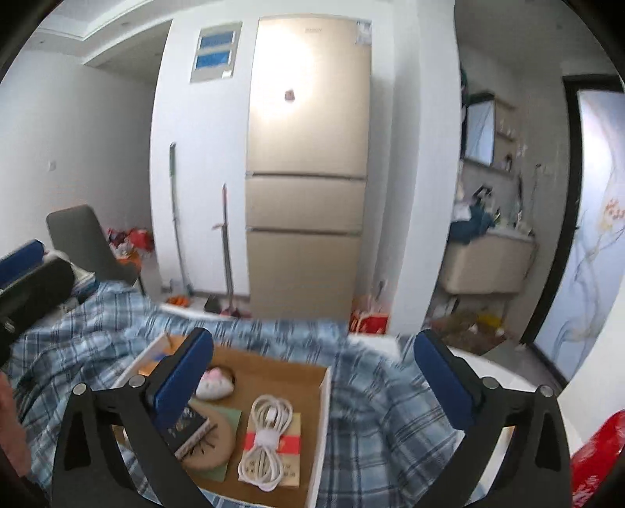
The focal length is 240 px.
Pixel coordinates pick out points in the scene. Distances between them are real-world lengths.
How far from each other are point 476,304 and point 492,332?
357mm

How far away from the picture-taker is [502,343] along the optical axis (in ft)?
4.316

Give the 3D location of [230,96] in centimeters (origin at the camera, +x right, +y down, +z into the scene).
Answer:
(-52.5, -106.3, 122.4)

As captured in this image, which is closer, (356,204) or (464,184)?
(356,204)

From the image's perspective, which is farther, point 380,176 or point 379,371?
point 380,176

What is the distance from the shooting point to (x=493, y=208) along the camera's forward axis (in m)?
1.405

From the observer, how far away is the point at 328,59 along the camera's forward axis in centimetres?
75.2

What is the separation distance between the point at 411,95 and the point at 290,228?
3.174ft

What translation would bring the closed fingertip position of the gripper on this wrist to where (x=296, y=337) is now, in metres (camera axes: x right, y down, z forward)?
(-0.026, 0.086, 0.244)

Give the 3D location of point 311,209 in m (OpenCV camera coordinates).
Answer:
(-0.001, -0.219, 1.012)

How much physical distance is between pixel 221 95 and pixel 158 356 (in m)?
1.594

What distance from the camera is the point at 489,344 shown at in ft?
4.374

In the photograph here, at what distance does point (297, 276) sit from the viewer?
1128mm

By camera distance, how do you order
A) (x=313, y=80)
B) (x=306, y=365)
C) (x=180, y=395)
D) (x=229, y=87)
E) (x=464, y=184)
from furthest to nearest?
(x=464, y=184) > (x=229, y=87) > (x=313, y=80) > (x=306, y=365) > (x=180, y=395)

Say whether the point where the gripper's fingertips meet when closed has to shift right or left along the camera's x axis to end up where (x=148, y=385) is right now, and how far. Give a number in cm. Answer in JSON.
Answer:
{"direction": "left", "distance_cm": 5.8}

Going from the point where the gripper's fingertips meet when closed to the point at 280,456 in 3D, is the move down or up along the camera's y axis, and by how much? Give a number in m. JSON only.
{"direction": "down", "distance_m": 0.148}

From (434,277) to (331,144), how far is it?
34.63 inches

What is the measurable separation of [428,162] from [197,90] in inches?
59.74

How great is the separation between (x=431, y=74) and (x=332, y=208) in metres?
0.885

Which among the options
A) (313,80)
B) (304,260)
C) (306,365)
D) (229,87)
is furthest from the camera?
(229,87)

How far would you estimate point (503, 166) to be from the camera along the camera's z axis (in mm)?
1309

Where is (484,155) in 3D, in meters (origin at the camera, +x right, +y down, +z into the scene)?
(1.305, -0.798, 1.335)

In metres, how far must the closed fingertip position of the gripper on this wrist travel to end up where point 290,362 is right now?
0.174

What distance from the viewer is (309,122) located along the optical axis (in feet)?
2.860

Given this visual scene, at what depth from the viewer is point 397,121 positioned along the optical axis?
3.979ft

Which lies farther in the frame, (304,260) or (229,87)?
(229,87)

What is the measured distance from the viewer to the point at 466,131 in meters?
1.391
